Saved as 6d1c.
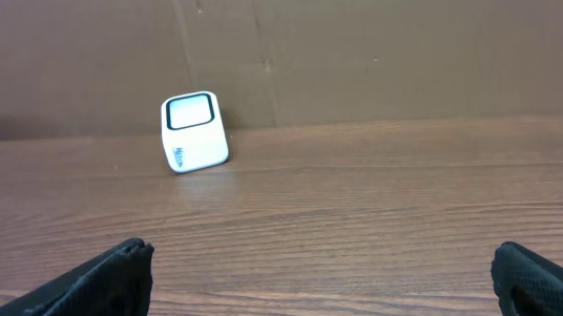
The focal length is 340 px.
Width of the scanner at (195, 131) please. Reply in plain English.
For the scanner at (195, 131), the width is 89 millimetres.
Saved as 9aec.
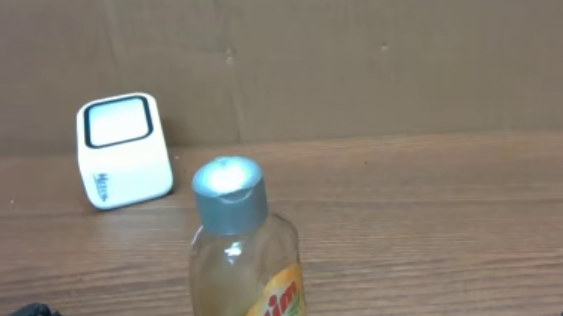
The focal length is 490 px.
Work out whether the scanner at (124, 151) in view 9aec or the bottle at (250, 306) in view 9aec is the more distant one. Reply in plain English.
Seen from the camera, of the scanner at (124, 151) in view 9aec and the bottle at (250, 306) in view 9aec the further one is the scanner.
